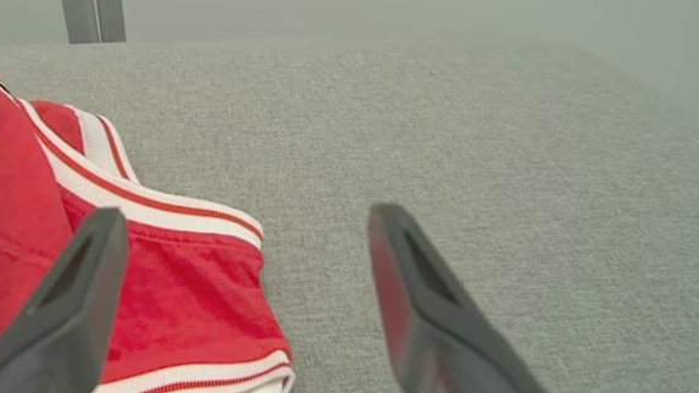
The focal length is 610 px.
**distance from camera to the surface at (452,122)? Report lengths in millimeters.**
373 mm.

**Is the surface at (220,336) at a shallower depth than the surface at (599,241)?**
Yep.

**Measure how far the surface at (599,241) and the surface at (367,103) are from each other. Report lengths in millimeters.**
147 mm.

